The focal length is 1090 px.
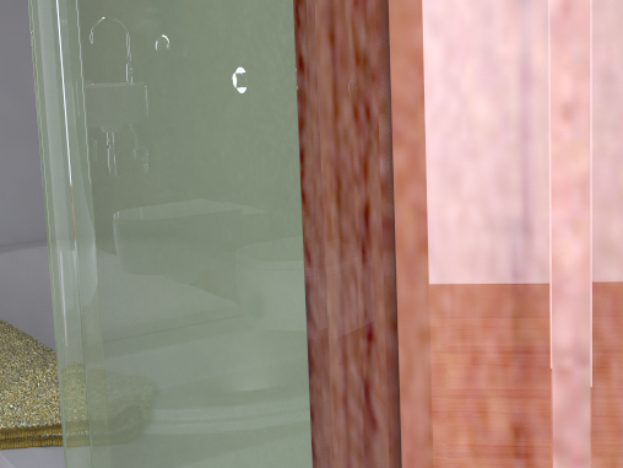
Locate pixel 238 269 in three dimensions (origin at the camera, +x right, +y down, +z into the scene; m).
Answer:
(-0.07, 0.03, 1.05)

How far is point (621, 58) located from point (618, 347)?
0.14m

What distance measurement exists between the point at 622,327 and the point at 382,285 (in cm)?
15

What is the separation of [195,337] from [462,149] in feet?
2.16

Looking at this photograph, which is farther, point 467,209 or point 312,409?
point 312,409

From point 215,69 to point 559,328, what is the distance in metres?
0.58

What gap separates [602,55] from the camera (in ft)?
1.66

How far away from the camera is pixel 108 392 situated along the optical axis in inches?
55.0

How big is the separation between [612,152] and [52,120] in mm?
1011

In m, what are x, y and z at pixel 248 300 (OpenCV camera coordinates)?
(-0.06, 0.06, 1.04)

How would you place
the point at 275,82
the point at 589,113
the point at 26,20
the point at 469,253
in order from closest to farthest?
the point at 589,113 → the point at 469,253 → the point at 275,82 → the point at 26,20

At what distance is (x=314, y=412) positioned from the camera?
77cm

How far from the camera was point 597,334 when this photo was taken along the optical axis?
1.75 ft

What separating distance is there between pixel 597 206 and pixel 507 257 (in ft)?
0.17

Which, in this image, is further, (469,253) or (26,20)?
(26,20)

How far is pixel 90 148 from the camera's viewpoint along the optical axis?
1340 millimetres

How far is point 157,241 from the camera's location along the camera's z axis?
3.95 ft

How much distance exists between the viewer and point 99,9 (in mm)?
1256

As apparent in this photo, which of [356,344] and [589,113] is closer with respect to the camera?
[589,113]

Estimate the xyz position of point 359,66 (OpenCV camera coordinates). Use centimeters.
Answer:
(3, -9, 61)

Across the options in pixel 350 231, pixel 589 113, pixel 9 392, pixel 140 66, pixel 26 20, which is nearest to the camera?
pixel 589 113

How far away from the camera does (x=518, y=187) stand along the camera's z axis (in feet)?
1.74

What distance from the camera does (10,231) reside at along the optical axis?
3.21m
